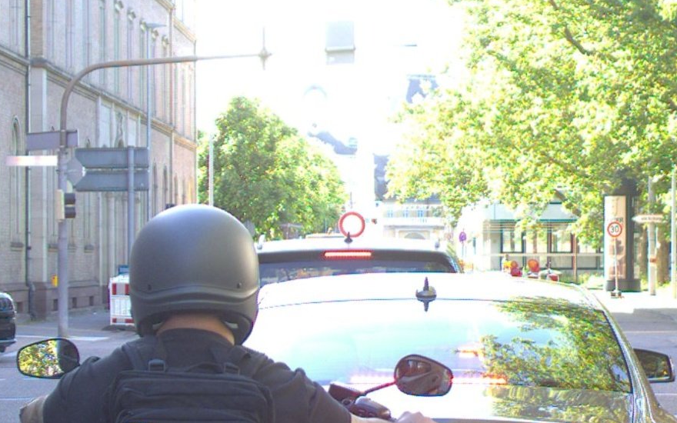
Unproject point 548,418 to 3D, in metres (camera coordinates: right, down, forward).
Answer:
(0.64, 0.63, 8.05)

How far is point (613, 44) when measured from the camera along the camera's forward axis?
7180cm

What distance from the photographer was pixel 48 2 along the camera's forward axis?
60826 mm

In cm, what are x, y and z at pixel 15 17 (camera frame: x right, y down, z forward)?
(-694, -414, 5717)

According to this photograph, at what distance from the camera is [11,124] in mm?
55614

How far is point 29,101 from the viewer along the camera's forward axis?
58.1 metres

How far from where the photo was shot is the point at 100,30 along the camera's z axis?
6750cm

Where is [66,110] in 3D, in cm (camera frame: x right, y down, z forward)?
(-627, -231, 6116)

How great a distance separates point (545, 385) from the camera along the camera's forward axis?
837 cm

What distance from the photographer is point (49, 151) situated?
60743mm

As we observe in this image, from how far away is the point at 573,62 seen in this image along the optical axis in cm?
7729

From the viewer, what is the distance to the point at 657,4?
2704 inches
